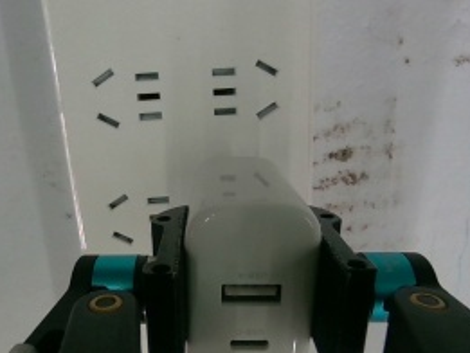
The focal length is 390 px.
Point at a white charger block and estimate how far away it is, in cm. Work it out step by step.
Position in the image: (253, 229)
Endpoints: (189, 277), (314, 277)
Apparent span = 314 − 189 = 125 px
Physical span ≈ 2.9 cm
Distance = focal length × physical span / apparent span = 390 × 2.9 / 125 = 9.0 cm
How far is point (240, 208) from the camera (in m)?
0.084
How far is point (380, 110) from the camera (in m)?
0.161
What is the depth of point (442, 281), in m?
0.186
